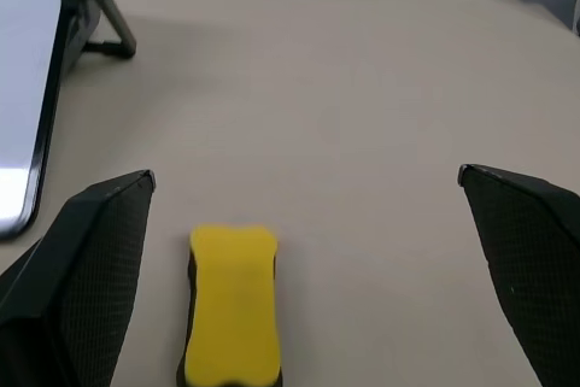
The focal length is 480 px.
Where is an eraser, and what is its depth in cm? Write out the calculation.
Location: (229, 314)
Edge pixels: (188, 317), (276, 317)
Apparent size = 276 − 188 = 88 px
Actual size ≈ 3.1 cm
Depth = focal length × actual size ÷ apparent size = 480 × 3.1 ÷ 88 = 16.9 cm
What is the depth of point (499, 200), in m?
0.088
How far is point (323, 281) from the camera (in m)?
0.204
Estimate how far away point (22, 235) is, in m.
0.201
